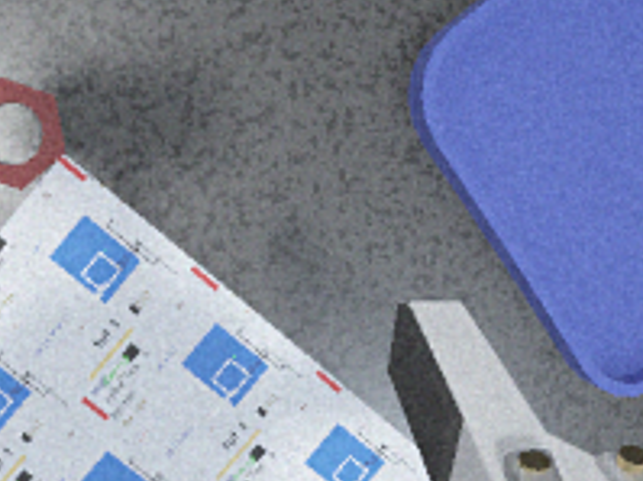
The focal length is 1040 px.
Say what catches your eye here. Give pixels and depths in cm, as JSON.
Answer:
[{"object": "tray", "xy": [638, 127], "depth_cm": 46.7}]

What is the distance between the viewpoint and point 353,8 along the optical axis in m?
0.429

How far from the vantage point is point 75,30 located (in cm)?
40.0

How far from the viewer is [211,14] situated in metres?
0.414

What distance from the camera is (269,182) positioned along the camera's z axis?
1.401 feet
